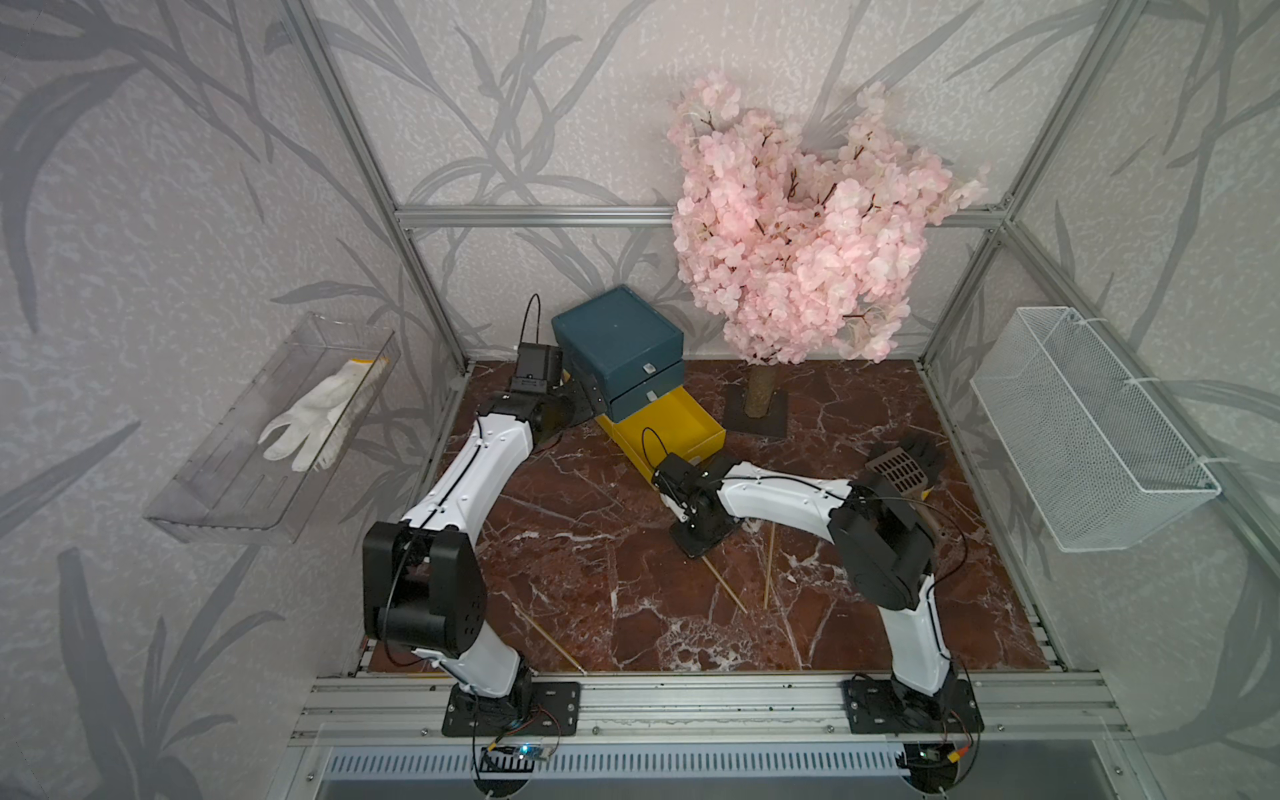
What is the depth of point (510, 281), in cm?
109.9
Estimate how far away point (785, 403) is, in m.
1.147
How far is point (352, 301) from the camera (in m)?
0.874
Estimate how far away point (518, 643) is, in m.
0.822
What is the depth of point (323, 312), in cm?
80.4
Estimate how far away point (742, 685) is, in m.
0.784
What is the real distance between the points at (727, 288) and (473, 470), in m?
0.448
